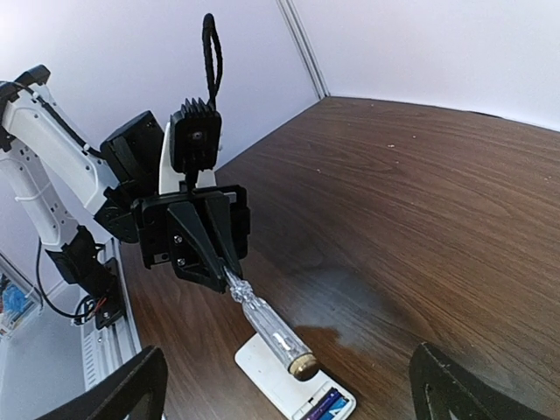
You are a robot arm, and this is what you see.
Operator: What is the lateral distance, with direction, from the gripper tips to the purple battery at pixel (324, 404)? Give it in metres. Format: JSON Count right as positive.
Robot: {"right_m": 0.033}
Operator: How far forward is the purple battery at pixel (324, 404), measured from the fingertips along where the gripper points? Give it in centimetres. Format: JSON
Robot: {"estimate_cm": 6.9}
